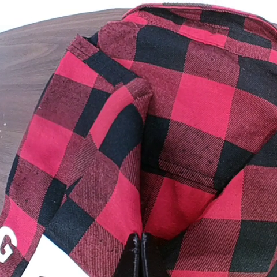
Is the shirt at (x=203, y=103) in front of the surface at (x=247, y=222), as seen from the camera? no
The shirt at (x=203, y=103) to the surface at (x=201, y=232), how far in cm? about 8.8cm
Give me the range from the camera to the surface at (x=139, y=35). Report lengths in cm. about 15.1cm
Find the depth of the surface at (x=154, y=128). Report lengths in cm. about 13.6cm
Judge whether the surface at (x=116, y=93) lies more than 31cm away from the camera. no
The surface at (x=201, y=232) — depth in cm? about 11.3cm
